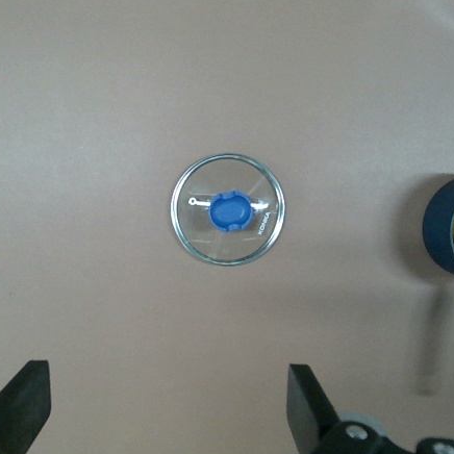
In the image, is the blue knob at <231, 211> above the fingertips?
yes
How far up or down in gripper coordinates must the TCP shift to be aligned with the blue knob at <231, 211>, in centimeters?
5.9 cm up
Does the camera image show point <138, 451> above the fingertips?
no
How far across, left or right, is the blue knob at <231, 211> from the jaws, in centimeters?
6.0 cm right
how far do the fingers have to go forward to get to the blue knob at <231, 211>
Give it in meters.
0.399 m
